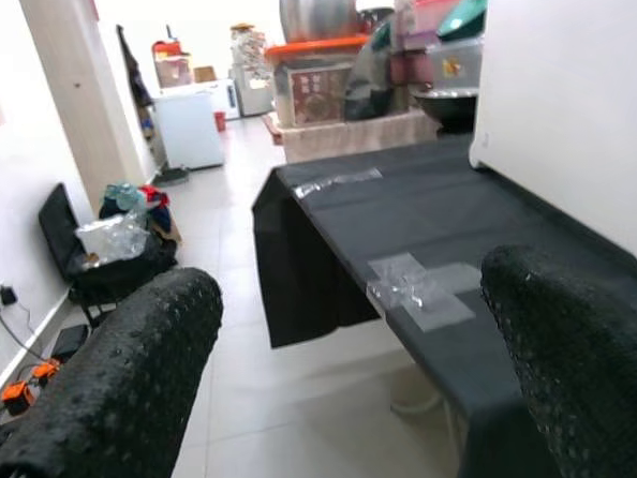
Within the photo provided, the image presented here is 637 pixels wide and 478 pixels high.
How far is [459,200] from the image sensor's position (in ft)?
2.19

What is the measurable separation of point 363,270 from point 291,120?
110.3 cm

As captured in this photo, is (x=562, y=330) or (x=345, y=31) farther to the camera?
(x=345, y=31)

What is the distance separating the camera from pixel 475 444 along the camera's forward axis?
0.29 m

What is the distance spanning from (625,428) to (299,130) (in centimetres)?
147.5

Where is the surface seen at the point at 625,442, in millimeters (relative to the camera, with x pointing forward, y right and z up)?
(60, 43, -28)

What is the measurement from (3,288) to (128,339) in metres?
1.75

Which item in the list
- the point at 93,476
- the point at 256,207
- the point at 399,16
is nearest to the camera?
the point at 93,476

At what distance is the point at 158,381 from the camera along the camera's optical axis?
0.07 meters

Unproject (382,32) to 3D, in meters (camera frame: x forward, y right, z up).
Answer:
(1.420, 0.208, 0.673)

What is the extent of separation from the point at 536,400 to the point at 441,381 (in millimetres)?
265

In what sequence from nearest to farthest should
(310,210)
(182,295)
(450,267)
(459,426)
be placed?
(182,295), (459,426), (450,267), (310,210)

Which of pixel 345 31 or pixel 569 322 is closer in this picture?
pixel 569 322

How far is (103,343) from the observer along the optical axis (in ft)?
0.22

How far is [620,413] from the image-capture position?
2.39 inches

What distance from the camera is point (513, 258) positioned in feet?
0.30

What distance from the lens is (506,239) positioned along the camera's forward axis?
1.724 ft

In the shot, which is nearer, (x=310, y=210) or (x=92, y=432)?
(x=92, y=432)

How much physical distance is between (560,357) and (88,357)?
2.98 inches

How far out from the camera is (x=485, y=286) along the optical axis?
10.3 centimetres

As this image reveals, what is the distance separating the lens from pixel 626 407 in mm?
60

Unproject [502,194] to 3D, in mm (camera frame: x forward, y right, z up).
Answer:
(670, 284, 69)

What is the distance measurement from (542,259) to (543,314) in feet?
0.05
